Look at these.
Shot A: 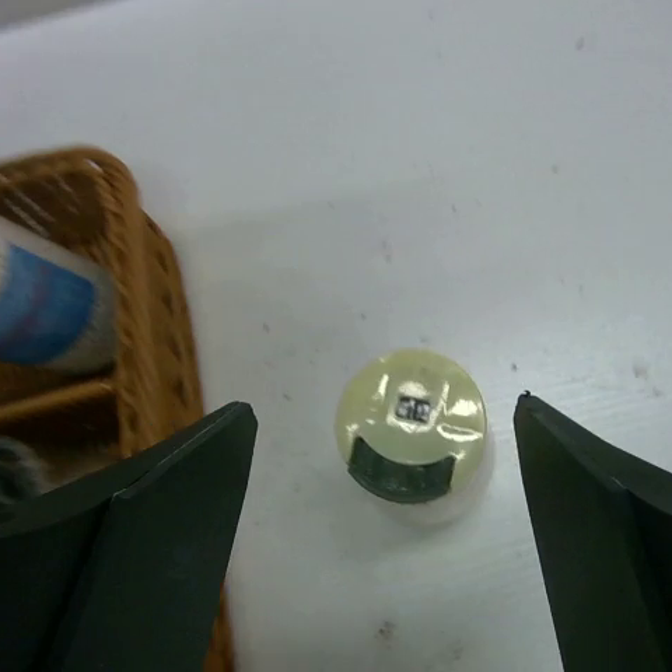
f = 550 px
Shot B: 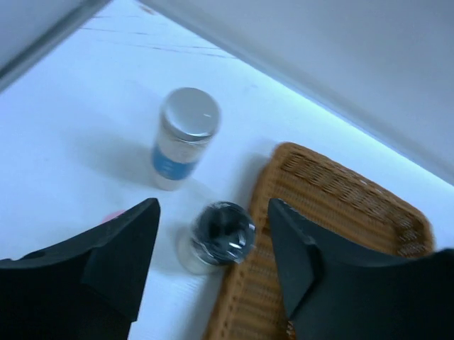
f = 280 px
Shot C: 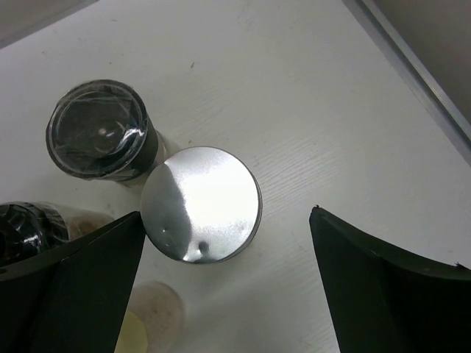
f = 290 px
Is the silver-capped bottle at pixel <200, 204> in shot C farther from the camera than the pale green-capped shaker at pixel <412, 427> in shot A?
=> No
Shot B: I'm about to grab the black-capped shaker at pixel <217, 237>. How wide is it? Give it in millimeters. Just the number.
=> 61
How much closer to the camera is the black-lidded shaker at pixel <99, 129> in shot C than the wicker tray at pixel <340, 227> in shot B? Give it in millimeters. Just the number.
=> 272
